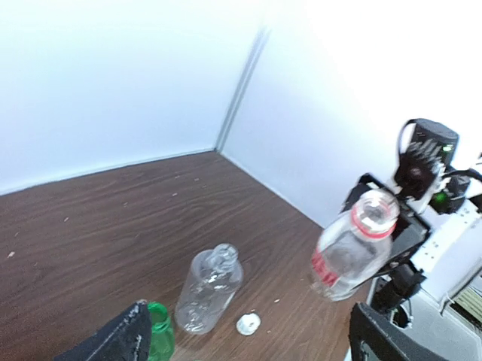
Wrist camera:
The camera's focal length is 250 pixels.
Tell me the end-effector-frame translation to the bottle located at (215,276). Left by 4.1 cm, then down by 12.6 cm, then forward by 15.3 cm
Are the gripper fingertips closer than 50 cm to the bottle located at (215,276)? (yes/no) Yes
